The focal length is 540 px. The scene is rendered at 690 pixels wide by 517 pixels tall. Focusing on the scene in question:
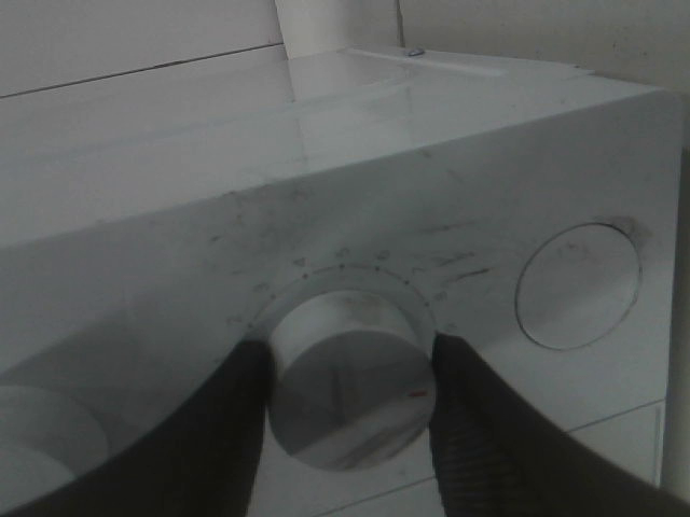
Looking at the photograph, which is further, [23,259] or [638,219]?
[638,219]

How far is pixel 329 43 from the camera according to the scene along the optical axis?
0.583 m

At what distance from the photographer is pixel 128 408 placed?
4.78 inches

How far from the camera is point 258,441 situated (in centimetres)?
10.9

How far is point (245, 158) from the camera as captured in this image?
134 mm

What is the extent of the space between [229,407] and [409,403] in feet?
0.143

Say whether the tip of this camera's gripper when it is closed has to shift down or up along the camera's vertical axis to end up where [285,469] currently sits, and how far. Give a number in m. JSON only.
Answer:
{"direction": "down", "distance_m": 0.027}

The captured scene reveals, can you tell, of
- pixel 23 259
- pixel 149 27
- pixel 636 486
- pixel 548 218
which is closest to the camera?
pixel 636 486

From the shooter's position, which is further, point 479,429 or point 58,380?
point 58,380

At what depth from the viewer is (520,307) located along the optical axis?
0.443 feet

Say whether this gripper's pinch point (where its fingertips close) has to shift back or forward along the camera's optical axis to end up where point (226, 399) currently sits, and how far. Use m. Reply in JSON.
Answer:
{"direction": "back", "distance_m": 0.031}

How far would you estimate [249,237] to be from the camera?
0.115 meters

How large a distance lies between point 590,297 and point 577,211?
0.96 inches

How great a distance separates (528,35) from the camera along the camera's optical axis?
0.711 feet

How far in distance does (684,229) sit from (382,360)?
0.101 m

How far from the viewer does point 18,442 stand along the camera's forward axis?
0.101 m

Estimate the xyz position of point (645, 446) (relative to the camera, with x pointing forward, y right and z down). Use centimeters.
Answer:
(16.3, 9.0, 6.3)

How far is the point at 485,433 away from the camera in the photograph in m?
0.081

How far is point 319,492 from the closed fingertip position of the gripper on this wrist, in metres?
0.042

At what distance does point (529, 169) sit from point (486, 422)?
64 millimetres

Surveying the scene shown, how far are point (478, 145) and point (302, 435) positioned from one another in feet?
0.240

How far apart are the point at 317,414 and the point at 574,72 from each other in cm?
12.4

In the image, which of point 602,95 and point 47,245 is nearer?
point 47,245

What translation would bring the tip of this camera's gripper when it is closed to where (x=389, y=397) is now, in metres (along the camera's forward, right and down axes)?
(-0.007, 0.009, 0.003)

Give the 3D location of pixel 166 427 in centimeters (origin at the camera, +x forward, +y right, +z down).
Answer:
(8.1, -2.7, 2.8)

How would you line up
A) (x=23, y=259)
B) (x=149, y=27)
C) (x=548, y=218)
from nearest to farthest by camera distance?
(x=23, y=259), (x=548, y=218), (x=149, y=27)

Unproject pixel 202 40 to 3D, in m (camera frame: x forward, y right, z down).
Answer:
(0.728, -0.192, -0.264)
